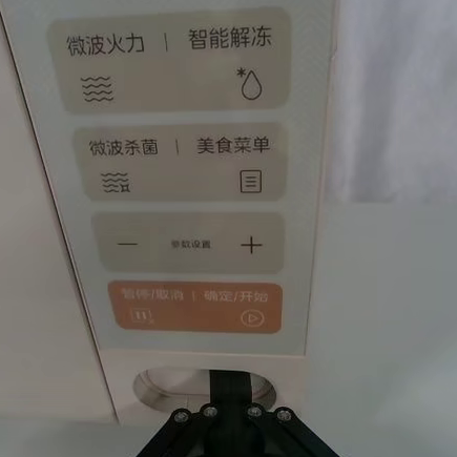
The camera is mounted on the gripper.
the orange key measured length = 0.058 meters.
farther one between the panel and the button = The button.
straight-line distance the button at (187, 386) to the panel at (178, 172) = 0.101 meters.
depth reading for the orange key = 0.140 meters.
